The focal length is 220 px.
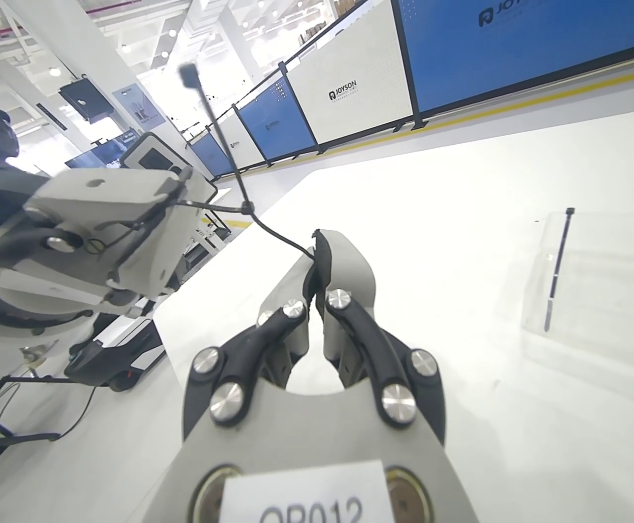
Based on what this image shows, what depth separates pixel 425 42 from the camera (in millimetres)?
1712

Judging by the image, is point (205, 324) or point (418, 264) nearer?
point (418, 264)

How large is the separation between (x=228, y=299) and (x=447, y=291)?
33.8 centimetres

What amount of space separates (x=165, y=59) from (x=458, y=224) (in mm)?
5631

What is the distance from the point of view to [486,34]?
150.1cm

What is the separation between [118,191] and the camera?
0.09m

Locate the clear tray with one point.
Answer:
[594,297]

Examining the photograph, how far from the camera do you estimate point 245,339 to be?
0.07m

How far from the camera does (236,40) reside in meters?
4.02

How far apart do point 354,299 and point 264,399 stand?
1.71 inches

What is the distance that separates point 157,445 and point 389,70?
3027mm

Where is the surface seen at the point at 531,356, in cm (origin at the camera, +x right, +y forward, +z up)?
(14.4, 15.8, -8.0)

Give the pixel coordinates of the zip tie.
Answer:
[277, 235]

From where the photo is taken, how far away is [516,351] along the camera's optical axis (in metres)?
0.16

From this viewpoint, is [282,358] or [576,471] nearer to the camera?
[282,358]

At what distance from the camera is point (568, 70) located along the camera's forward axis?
1.42 meters

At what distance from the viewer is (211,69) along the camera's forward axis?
4.00 metres

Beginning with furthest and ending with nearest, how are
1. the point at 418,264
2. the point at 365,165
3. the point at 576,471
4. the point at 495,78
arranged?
1. the point at 495,78
2. the point at 365,165
3. the point at 418,264
4. the point at 576,471

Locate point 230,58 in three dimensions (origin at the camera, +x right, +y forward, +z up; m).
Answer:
(-1.889, 4.178, 3.553)
